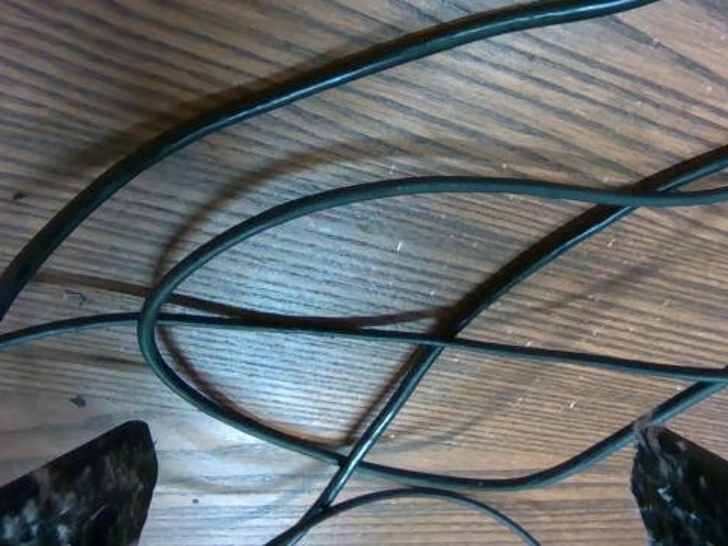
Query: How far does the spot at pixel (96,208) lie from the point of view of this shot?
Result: 0.130 m
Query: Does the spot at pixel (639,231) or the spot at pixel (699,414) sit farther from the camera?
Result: the spot at pixel (699,414)
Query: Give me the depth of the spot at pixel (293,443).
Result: 0.177 m
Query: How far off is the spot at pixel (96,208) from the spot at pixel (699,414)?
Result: 0.225 m
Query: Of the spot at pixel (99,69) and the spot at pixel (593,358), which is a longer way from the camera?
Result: the spot at pixel (593,358)
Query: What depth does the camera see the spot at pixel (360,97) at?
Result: 0.119 m
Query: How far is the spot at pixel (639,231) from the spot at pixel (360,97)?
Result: 0.092 m
